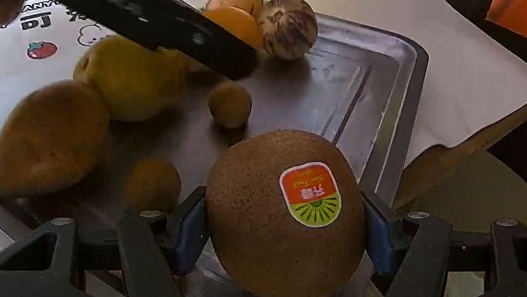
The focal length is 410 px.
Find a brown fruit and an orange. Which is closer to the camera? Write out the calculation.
Brown fruit: pixel (294, 263), depth ~ 10.5 cm
Orange: pixel (242, 23), depth ~ 20.2 cm
Comparison: 10.5 < 20.2
Closer: brown fruit
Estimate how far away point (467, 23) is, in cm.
46.7
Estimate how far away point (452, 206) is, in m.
0.570
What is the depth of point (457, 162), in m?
0.274
